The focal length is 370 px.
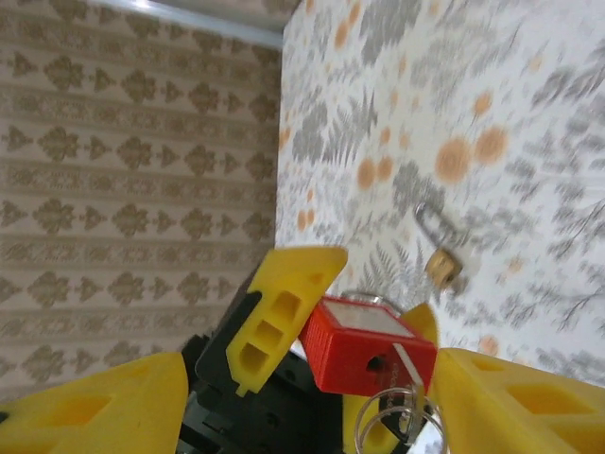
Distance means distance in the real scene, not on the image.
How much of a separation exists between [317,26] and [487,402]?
2.272 ft

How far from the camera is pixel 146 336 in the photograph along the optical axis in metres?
0.77

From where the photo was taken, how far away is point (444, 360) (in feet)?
0.28

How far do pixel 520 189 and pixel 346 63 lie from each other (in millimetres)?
351

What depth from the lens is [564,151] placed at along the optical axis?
24.4 cm

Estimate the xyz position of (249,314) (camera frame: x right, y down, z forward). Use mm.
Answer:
(-21, 33, 138)

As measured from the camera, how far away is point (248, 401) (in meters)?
0.15

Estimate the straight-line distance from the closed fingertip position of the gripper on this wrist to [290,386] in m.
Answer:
0.10

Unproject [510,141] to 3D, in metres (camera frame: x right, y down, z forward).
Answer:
(0.158, -0.066, 0.281)

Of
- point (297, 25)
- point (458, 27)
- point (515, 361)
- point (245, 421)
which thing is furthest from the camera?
point (297, 25)

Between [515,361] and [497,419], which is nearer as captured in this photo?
[497,419]

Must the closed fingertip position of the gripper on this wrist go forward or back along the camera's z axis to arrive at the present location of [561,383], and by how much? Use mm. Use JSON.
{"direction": "back", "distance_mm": 23}

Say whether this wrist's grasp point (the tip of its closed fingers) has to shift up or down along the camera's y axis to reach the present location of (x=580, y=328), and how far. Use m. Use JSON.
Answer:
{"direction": "down", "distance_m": 0.028}

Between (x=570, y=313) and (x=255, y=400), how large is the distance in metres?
0.21

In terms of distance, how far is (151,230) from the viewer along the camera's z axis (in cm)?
77.9

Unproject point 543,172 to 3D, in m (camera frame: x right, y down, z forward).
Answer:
(0.167, -0.038, 0.257)

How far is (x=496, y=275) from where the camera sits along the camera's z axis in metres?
0.29

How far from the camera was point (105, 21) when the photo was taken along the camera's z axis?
29.69 inches

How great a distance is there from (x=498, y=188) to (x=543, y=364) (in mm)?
131

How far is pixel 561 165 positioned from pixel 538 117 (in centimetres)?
4.0

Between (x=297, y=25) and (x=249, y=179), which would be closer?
(x=297, y=25)

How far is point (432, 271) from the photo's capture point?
0.34 m

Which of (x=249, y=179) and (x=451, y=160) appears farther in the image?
(x=249, y=179)

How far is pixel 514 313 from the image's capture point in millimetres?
272

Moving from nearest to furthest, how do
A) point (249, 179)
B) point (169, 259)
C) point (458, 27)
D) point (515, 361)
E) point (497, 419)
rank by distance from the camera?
point (497, 419) → point (515, 361) → point (458, 27) → point (169, 259) → point (249, 179)

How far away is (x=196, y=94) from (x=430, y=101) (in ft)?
2.00

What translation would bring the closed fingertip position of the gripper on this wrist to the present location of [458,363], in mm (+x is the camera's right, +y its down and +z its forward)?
(32, -6, -13)
